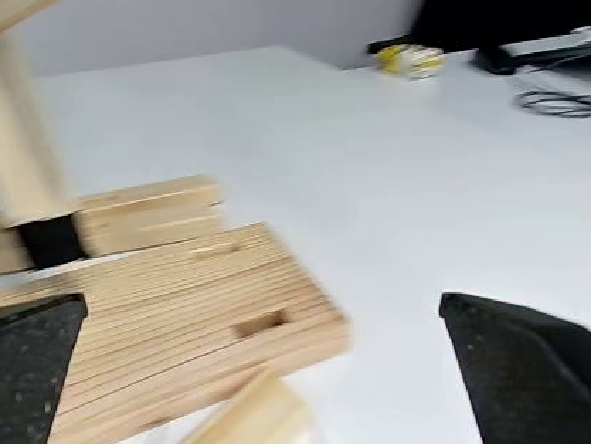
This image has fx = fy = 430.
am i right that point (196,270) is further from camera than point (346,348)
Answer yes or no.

Yes

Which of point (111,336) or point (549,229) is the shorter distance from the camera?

Point (111,336)

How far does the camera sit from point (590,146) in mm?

546 mm

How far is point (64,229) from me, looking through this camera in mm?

249 mm

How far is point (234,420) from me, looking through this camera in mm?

206 mm

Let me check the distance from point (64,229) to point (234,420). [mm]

149 mm

